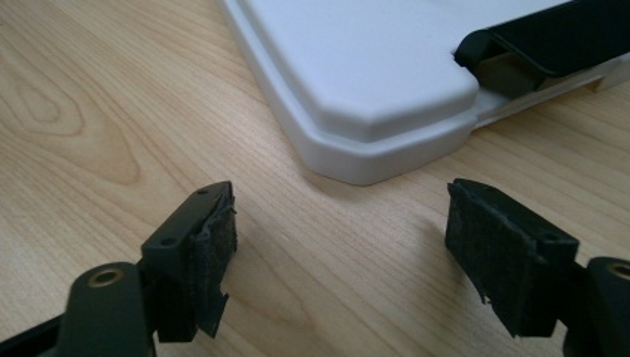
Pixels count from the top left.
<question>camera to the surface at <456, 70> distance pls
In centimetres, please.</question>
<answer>~10.5 centimetres</answer>
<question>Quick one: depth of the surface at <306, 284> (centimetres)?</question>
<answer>~10.0 centimetres</answer>
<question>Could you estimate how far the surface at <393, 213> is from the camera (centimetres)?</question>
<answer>~11.3 centimetres</answer>
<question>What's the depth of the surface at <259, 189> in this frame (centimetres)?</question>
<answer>~11.6 centimetres</answer>
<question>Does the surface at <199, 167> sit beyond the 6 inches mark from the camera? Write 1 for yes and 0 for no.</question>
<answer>0</answer>
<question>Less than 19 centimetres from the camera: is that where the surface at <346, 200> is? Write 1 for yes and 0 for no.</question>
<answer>1</answer>
